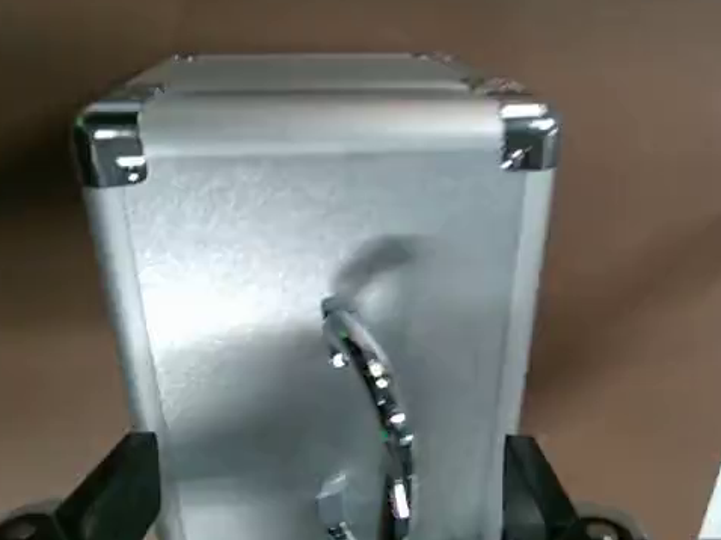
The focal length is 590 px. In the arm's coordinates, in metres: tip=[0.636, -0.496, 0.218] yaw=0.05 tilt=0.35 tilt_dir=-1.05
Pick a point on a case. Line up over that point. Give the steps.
Case: pixel (275, 335)
Spot straight below the gripper: (317, 325)
Offset right in the image ≈ -0.015 m
Offset up in the image ≈ -0.002 m
Image right, in the arm's axes = (cos(yaw), sin(yaw)) = (cos(0.05), sin(0.05)) = (0.999, 0.050)
Image up, in the arm's axes = (-sin(yaw), cos(yaw)) = (-0.050, 0.999)
Move = offset right × image right + offset up × image up = -0.015 × (0.999, 0.050) + (-0.002) × (-0.050, 0.999) = (-0.015, -0.003) m
Target = tip + move = (0.636, -0.496) + (-0.015, -0.003) = (0.621, -0.499) m
Distance to move = √((-0.015)² + (-0.003)²) = 0.015 m
Already lined up (within 0.02 m)? 0.015 < 0.02, so yes
